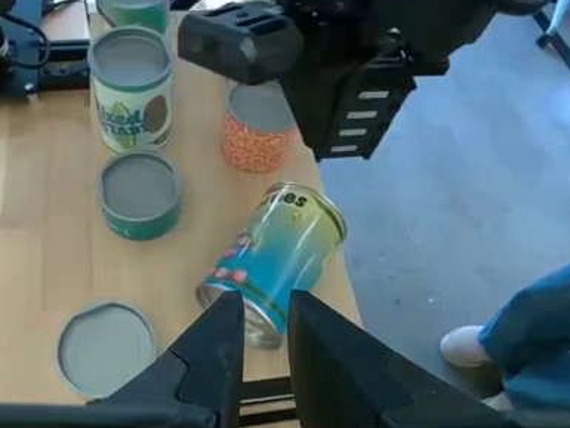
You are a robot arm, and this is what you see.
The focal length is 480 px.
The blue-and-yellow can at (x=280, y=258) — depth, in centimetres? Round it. About 32 centimetres.
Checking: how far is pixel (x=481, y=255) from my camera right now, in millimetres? About 1521 millimetres.
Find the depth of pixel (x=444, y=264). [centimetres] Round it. About 148 centimetres.
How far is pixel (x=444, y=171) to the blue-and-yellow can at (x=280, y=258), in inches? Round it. About 58 inches.
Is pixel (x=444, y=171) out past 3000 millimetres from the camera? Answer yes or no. No.
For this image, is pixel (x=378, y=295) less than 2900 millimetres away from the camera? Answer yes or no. Yes.
